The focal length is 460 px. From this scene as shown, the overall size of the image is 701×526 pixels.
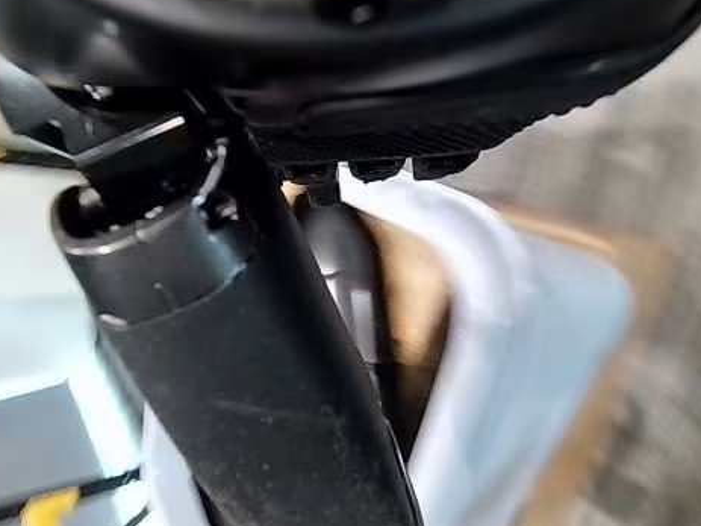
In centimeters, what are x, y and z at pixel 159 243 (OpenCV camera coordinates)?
(-2.6, -0.3, 6.1)

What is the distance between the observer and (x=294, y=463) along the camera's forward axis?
0.263 feet

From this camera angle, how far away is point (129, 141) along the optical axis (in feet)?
0.193

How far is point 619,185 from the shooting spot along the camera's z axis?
592 millimetres

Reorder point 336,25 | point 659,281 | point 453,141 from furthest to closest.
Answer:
1. point 659,281
2. point 453,141
3. point 336,25

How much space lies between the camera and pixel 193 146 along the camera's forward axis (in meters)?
0.060

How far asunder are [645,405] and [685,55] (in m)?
0.402

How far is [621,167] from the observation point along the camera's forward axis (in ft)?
1.935

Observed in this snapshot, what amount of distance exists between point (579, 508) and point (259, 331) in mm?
724

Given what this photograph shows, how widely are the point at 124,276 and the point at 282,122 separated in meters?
0.031

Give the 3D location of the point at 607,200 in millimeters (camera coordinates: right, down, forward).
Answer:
(318, -77, 602)

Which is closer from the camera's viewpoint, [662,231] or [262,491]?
[262,491]

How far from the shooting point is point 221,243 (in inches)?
2.48

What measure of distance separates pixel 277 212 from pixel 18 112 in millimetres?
36

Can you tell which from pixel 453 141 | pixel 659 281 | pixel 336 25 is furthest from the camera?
pixel 659 281

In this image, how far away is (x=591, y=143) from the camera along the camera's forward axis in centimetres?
61.3

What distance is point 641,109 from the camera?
0.573 metres

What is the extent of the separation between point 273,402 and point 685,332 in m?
0.618

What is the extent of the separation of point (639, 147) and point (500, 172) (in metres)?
0.175

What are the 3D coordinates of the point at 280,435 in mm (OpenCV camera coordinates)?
(-12, 30, 77)

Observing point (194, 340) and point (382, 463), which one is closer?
point (194, 340)

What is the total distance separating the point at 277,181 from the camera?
7.2 cm

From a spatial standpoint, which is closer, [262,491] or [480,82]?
[480,82]
